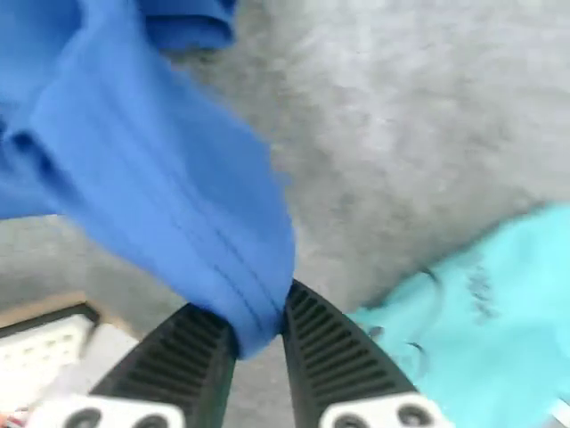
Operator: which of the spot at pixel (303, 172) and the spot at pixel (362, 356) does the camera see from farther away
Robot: spot at pixel (303, 172)
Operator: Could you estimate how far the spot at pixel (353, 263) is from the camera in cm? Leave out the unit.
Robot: 27.0
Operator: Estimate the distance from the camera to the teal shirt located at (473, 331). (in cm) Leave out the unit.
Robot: 28.3
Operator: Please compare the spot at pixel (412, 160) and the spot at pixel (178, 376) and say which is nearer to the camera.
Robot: spot at pixel (178, 376)
